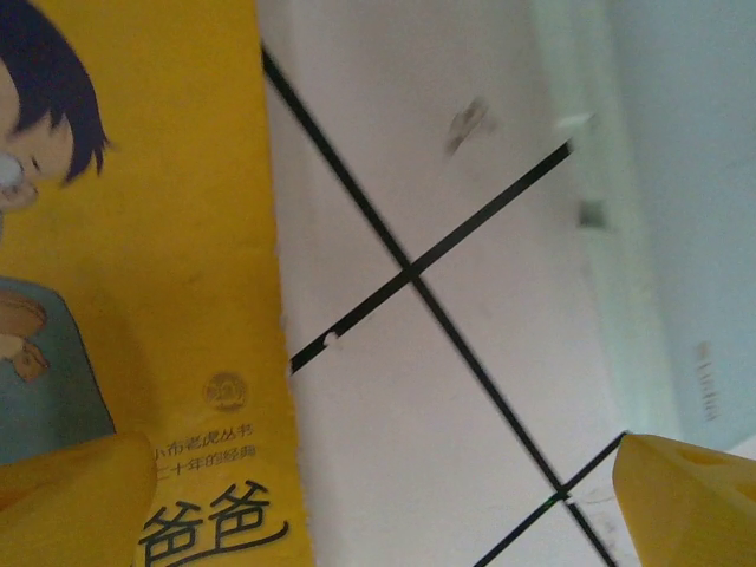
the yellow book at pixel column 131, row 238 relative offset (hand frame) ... Left by 5 cm, up by 4 cm, forward by 3 cm
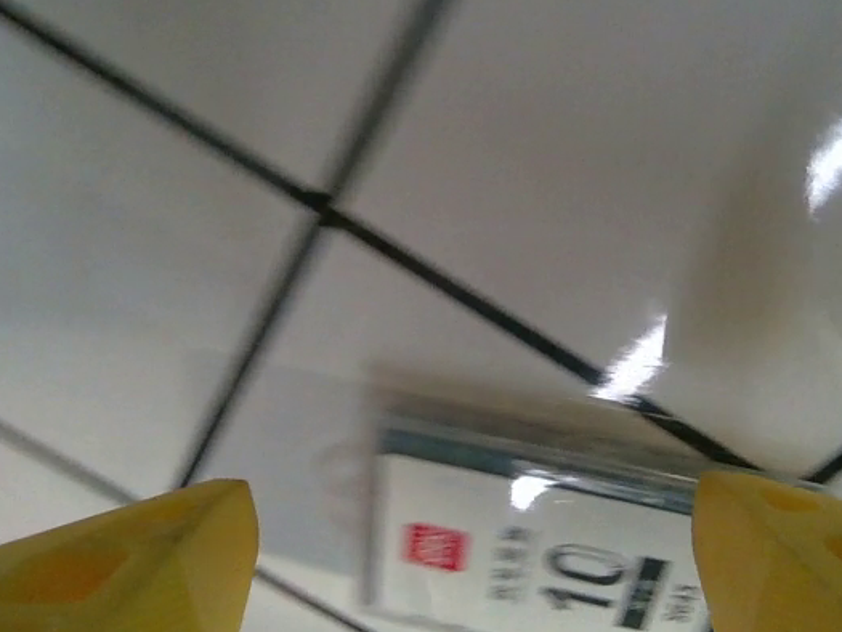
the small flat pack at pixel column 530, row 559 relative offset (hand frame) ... Right by 1 cm, down by 3 cm, forward by 2 cm
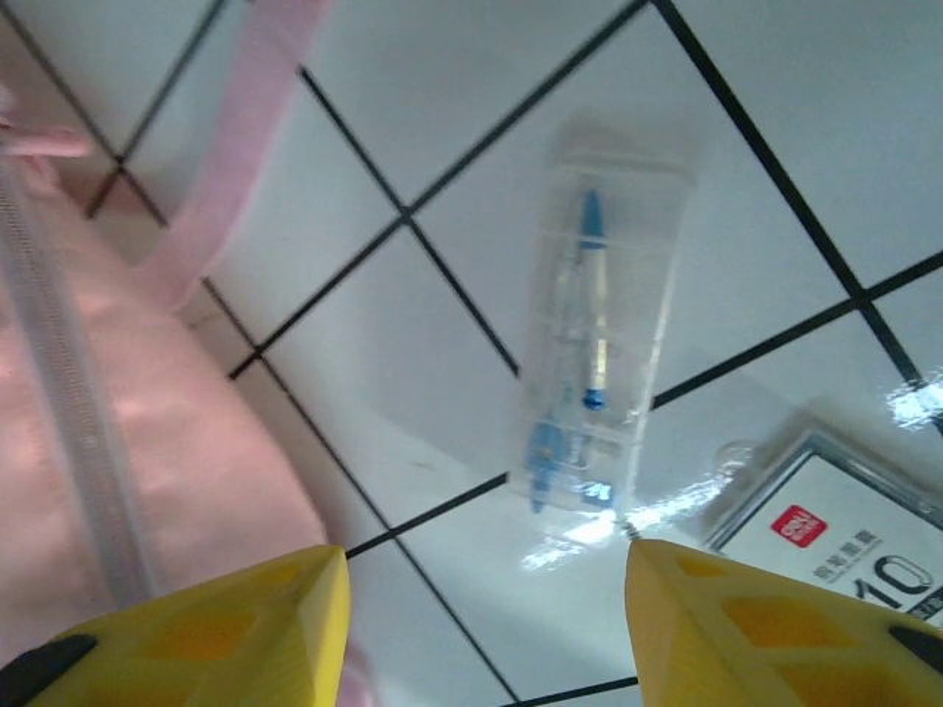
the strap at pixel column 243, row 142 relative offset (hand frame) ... Left by 9 cm, up by 5 cm, forward by 17 cm
